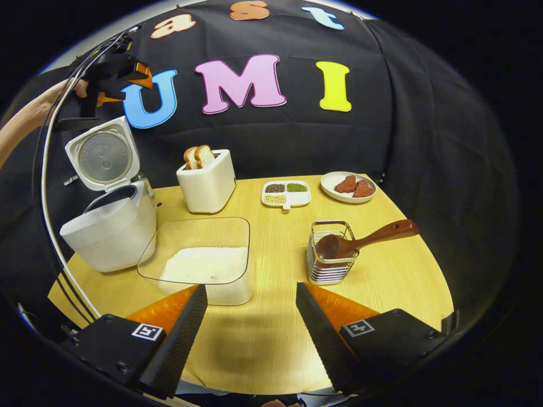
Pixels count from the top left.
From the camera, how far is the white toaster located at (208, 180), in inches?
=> 19.2
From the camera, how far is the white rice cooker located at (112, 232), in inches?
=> 10.7
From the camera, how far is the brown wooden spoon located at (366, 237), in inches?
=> 9.5
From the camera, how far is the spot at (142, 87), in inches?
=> 19.4
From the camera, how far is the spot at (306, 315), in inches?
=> 4.3
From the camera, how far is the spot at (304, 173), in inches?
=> 34.6
